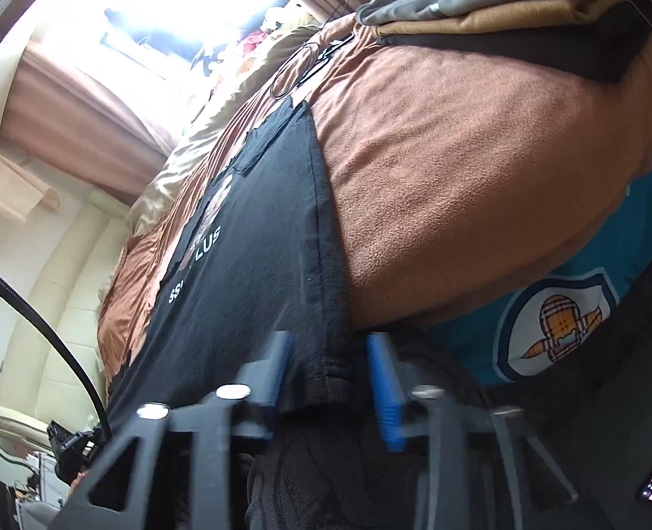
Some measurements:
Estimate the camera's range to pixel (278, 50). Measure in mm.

909 millimetres

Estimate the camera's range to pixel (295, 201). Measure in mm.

220 millimetres

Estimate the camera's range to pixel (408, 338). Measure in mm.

144 millimetres

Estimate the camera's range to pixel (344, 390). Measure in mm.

109 millimetres

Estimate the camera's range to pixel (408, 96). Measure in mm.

200 millimetres

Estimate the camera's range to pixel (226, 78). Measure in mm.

1390 millimetres

